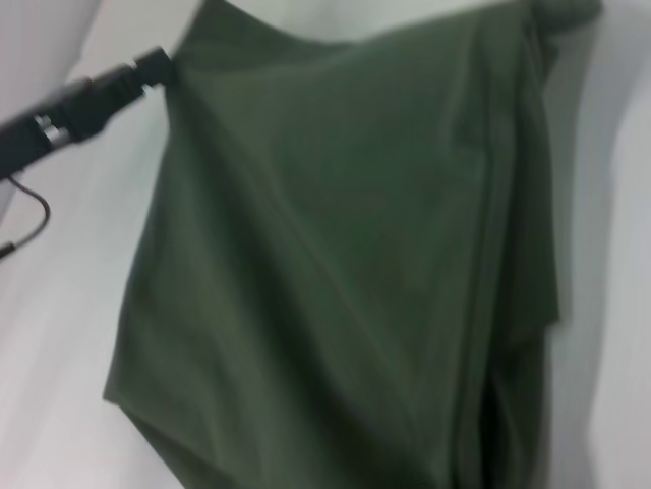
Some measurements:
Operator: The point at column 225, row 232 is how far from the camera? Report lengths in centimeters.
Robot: About 35.0 centimeters.
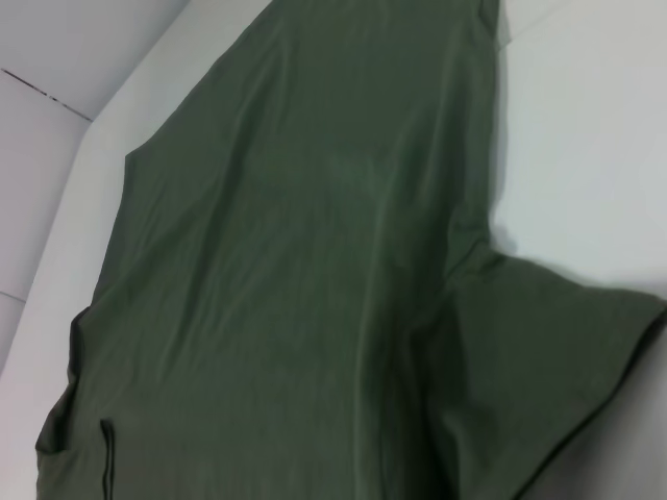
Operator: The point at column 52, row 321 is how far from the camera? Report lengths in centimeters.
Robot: About 78.8 centimeters.
